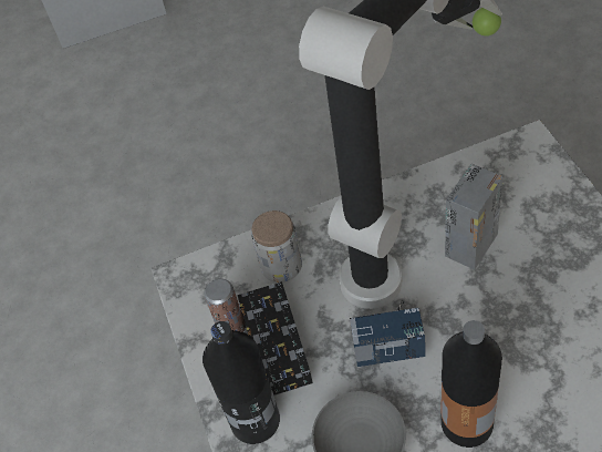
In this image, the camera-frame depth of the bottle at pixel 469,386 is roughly 4.1 ft.
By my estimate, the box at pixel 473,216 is 5.0 ft from the camera.
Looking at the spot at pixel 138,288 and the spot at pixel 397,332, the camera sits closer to the spot at pixel 397,332.
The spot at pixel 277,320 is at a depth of 5.1 ft.
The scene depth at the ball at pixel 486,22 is 5.4 ft.
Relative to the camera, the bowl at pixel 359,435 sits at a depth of 4.8 ft.
